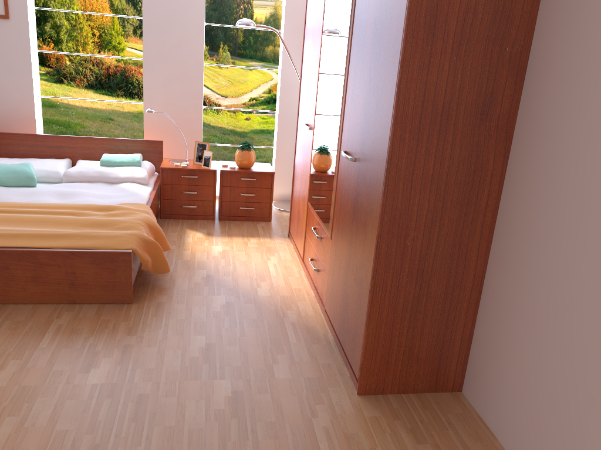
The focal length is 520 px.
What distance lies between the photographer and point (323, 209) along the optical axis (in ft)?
9.34

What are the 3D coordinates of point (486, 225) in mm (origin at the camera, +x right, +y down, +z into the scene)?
(715, 1, 2003)

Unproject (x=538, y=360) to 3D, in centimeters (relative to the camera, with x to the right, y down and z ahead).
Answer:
(79, 45, 173)

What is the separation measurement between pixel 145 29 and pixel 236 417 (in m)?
3.56

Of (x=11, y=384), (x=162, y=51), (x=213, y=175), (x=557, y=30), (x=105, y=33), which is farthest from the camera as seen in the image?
(x=105, y=33)

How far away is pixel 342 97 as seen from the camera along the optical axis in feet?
8.26

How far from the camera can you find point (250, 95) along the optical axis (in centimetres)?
658

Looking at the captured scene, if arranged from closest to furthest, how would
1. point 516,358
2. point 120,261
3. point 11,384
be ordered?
point 516,358 < point 11,384 < point 120,261

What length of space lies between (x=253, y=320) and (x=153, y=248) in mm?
720

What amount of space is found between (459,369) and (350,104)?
49.7 inches

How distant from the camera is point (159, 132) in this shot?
466cm

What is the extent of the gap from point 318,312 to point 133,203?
1.43m

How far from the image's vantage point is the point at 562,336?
162 centimetres

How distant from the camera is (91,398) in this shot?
2.00 m

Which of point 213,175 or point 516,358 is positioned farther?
point 213,175

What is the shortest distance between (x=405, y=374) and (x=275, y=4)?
529 centimetres

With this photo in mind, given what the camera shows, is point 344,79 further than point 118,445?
Yes

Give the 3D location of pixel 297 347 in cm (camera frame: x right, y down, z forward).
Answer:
(-1, 58, 247)

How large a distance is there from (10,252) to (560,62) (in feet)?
8.31

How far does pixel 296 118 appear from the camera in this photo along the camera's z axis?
4826 mm

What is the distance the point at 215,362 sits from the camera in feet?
7.54

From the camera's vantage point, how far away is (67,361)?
2.22m

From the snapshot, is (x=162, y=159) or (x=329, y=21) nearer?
(x=329, y=21)
